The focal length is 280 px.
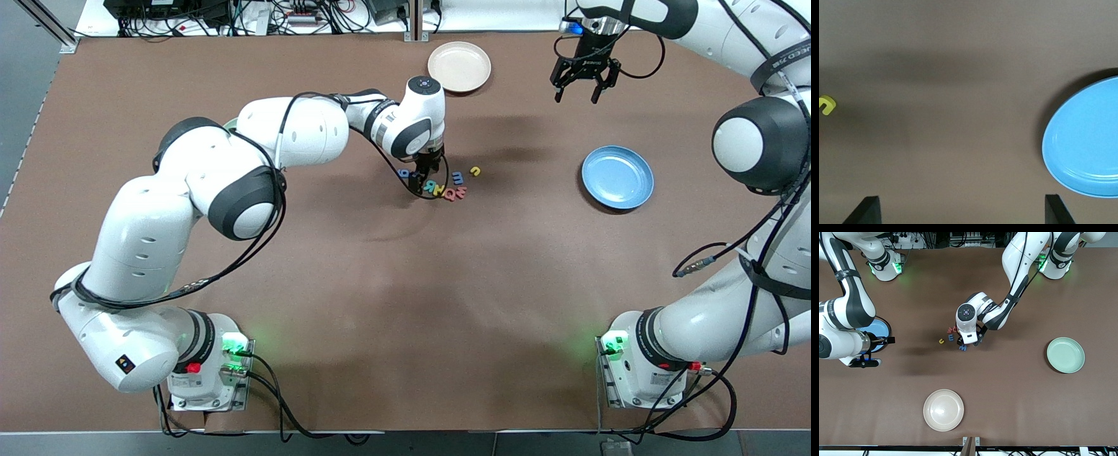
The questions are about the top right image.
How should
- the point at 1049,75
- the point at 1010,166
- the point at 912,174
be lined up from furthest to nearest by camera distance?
the point at 912,174 > the point at 1010,166 > the point at 1049,75

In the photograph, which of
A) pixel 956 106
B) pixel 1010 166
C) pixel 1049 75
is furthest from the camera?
pixel 1010 166

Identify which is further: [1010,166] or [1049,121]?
[1010,166]

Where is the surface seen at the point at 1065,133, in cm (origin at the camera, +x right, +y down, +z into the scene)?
(12.9, 2.7, 36.4)

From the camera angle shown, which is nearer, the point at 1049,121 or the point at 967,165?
the point at 1049,121

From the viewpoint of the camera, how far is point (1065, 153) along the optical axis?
0.380 m

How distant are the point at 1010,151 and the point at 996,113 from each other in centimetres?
6.8

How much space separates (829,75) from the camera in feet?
1.197

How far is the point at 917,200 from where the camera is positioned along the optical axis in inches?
18.88

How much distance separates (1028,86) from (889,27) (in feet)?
0.586

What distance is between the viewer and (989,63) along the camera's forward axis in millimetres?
331

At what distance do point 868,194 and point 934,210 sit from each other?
114mm

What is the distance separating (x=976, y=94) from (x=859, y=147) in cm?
20.3

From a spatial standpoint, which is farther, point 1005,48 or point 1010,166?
point 1010,166

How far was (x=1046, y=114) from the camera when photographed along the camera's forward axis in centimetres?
36.0

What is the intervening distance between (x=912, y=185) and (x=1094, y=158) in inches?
11.13

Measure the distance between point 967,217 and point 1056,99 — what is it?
0.892 ft

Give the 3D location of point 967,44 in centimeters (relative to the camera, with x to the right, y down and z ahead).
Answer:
(-0.1, -7.9, 32.1)

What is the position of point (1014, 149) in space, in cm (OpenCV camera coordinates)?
(6.6, 5.3, 39.8)

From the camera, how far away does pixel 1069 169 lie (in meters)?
0.390

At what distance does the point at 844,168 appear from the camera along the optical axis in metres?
0.456

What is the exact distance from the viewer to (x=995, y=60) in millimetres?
328

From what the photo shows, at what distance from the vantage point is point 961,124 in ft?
1.259
